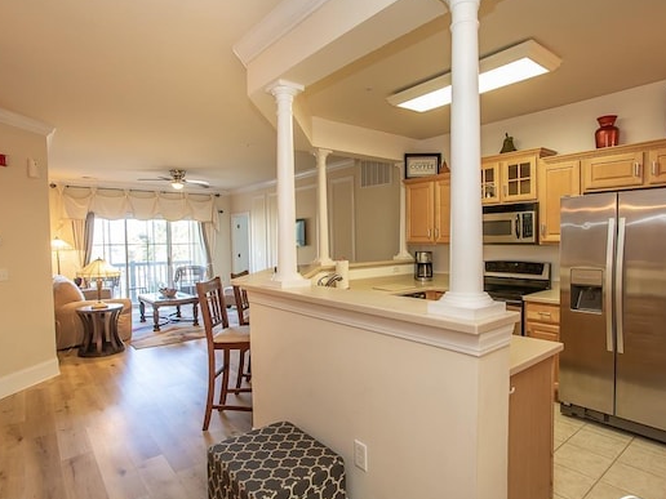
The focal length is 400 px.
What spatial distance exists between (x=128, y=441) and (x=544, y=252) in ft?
12.7

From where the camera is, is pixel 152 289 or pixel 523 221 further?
pixel 152 289

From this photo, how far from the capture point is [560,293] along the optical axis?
2.97 metres

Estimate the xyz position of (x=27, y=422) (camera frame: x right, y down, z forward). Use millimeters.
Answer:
(-2388, 1362, 3253)

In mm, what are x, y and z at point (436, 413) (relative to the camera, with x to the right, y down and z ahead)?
(382, 600, 1435)

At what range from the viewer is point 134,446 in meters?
2.79

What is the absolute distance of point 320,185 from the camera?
4155 mm

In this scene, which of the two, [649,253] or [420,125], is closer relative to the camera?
[649,253]

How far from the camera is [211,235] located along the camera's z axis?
31.1ft

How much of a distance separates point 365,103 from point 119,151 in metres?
3.67

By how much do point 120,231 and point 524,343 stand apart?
849cm

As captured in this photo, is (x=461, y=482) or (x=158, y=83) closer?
(x=461, y=482)

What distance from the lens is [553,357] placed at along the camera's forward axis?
1.77 meters

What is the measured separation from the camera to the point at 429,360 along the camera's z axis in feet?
4.76

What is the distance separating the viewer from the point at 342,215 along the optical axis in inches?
243

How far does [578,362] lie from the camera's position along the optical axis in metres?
2.89

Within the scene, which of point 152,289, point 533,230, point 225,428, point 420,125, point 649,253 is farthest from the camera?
point 152,289

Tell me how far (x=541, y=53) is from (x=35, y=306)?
4.99m

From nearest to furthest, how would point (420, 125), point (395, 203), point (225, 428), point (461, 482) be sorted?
1. point (461, 482)
2. point (225, 428)
3. point (420, 125)
4. point (395, 203)

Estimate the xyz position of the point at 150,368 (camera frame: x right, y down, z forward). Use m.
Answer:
(-2.02, 1.33, 4.55)

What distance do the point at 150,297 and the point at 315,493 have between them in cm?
612

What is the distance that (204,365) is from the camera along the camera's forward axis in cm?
460

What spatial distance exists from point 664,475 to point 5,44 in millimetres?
4685
